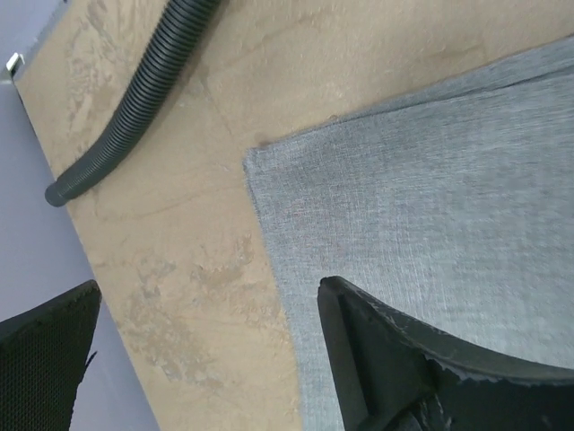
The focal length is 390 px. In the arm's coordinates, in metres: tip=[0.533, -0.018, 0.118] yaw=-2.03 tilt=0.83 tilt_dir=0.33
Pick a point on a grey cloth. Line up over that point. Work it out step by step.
Grey cloth: at (434, 199)
Where the gripper would land: (324, 226)
Gap right in the image: about 0.055 m
Gap up in the image: about 0.024 m
Image right, in the arm's axes = (cos(yaw), sin(yaw)) = (cos(-2.03), sin(-2.03)) = (-0.443, -0.896)
Image up, in the arm's axes = (-sin(yaw), cos(yaw)) = (0.896, -0.443)
Move = gap right * image right + gap up * image up = 0.055 * (-0.443, -0.896) + 0.024 * (0.896, -0.443) = (-0.003, -0.060) m
Target = tip + move = (0.533, -0.018) + (-0.003, -0.060) = (0.530, -0.078) m
Length of the move = sqrt((-0.003)^2 + (-0.060)^2) = 0.060 m
Lined up before the move (within 0.02 m)? 0.060 >= 0.02, so no
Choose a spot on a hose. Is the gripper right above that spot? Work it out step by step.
Hose: at (125, 121)
Where the gripper would land: (324, 226)
Gap right in the image: about -0.132 m
Gap up in the image: about 0.056 m
Image right, in the arm's axes = (cos(yaw), sin(yaw)) = (cos(-2.03), sin(-2.03)) = (-0.443, -0.896)
Image up, in the arm's axes = (-sin(yaw), cos(yaw)) = (0.896, -0.443)
Move = gap right * image right + gap up * image up = -0.132 * (-0.443, -0.896) + 0.056 * (0.896, -0.443) = (0.109, 0.093) m
Target = tip + move = (0.533, -0.018) + (0.109, 0.093) = (0.642, 0.075) m
Length of the move = sqrt(0.109^2 + 0.093^2) = 0.143 m
Lined up (within 0.02 m)? 0.143 >= 0.02, so no
